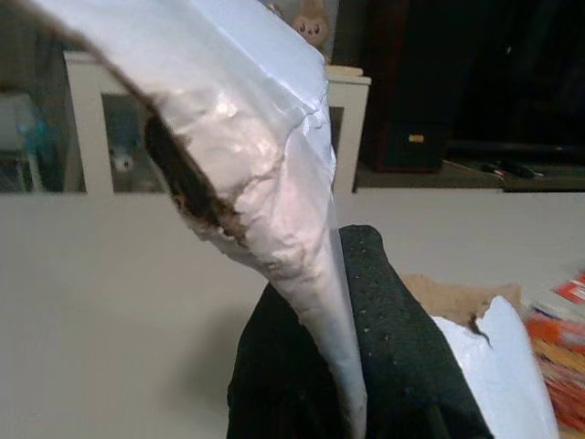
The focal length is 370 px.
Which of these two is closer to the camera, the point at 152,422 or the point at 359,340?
the point at 359,340

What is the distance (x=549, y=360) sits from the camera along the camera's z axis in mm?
248

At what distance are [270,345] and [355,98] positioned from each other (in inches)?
38.71

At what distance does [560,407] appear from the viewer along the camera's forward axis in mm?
222

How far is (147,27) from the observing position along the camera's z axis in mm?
55

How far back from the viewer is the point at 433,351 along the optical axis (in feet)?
0.19

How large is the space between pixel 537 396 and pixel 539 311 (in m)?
0.23

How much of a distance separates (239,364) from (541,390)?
109 millimetres

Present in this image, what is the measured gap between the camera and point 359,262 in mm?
71

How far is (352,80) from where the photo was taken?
0.96 metres

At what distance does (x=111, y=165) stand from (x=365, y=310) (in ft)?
3.21

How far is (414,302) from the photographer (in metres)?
0.07

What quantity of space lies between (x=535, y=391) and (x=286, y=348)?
98 mm

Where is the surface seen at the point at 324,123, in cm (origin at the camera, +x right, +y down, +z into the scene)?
(0.7, -2.1, 8.3)

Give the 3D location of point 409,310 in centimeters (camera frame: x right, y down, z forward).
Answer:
(1.9, 1.6, 6.3)

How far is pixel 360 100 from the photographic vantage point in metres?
0.98

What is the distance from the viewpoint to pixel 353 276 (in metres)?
0.07

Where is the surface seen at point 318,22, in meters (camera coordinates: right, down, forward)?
(0.075, -0.610, 1.144)

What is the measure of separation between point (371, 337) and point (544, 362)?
0.26 metres
